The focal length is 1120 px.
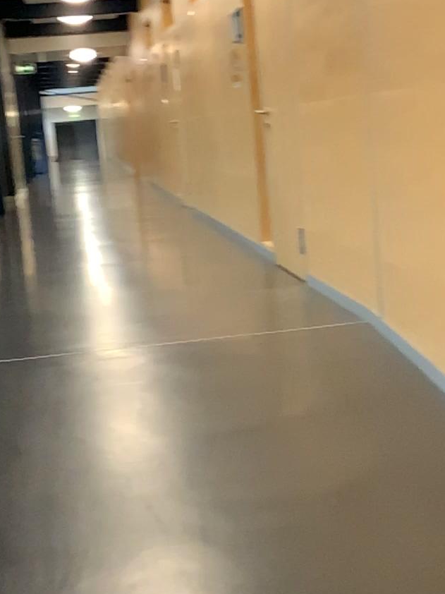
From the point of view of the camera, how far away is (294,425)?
411 cm

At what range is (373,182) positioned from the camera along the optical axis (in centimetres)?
471

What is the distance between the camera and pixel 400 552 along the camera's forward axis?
306 cm

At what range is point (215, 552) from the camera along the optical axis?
3129 millimetres

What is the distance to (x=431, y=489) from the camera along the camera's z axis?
349 centimetres

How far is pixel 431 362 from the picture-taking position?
4282 millimetres

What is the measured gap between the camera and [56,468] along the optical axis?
3810mm
